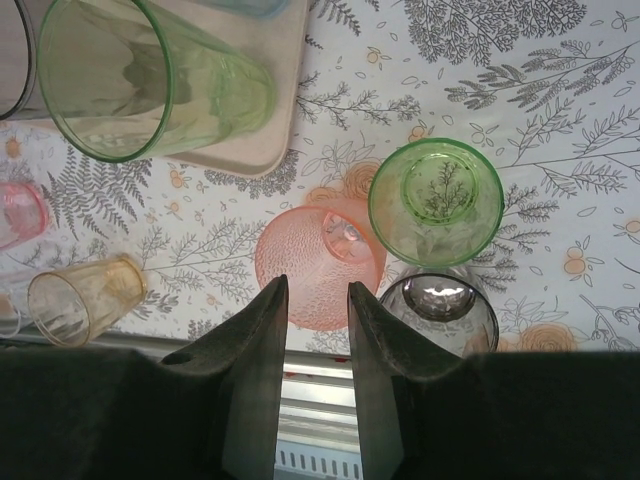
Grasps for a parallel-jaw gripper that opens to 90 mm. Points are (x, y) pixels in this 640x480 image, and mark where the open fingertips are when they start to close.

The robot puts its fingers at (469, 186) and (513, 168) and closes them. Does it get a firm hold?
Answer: Yes

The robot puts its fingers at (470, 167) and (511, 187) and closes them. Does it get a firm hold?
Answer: No

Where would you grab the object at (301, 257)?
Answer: [[349, 178], [429, 293]]

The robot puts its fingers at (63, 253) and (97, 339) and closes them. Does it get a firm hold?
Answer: Yes

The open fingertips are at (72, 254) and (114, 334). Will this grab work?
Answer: Yes

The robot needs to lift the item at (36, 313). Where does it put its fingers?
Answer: [[69, 253], [113, 337]]

